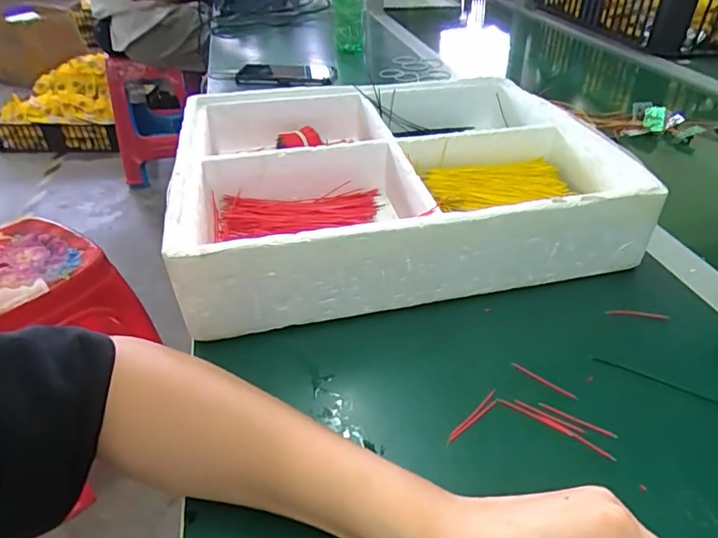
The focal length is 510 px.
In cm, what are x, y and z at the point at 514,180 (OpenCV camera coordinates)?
(15.0, -8.6, 47.9)

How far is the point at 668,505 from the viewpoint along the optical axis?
26.1cm

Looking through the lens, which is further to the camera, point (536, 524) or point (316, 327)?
point (316, 327)

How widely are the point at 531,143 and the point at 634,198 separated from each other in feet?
0.51

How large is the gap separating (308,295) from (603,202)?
0.23 metres

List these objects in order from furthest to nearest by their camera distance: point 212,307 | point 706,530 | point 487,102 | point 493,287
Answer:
point 487,102
point 493,287
point 212,307
point 706,530

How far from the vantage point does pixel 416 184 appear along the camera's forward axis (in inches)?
16.18

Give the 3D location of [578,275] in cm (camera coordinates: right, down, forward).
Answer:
(18.4, 0.6, 41.0)

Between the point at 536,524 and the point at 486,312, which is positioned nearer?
the point at 536,524

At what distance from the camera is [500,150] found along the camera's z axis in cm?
50.7

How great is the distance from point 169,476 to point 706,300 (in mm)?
406

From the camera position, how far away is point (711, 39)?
0.98 meters

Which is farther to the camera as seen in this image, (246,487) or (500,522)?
(246,487)

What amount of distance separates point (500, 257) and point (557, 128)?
0.20 m

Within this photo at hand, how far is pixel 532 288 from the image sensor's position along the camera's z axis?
16.01 inches

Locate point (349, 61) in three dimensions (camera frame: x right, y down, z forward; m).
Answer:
(-0.018, -0.451, 1.105)

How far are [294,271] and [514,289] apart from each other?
0.18 meters

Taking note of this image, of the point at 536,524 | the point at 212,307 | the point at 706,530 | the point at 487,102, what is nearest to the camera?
the point at 536,524

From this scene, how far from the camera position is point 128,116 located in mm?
2324

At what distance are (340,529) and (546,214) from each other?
0.830ft

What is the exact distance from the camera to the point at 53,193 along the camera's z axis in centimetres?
237.8

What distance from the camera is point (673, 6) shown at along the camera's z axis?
0.96 m

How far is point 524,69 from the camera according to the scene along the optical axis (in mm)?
1441
